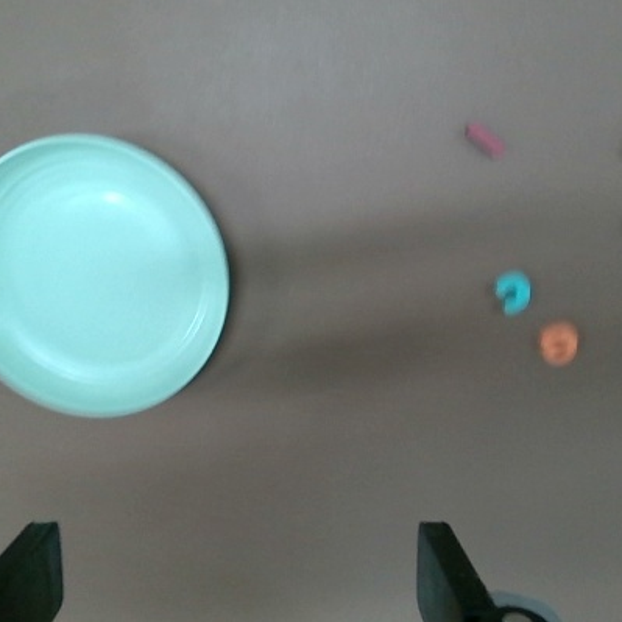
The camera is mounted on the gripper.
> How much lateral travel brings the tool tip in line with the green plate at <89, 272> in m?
left: 0.126
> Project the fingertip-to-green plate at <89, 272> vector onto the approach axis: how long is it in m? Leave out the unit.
0.274
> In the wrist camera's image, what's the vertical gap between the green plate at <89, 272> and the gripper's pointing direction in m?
up: 0.063
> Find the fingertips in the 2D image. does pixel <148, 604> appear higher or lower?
lower
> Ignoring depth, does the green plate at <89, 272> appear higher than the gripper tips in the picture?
yes
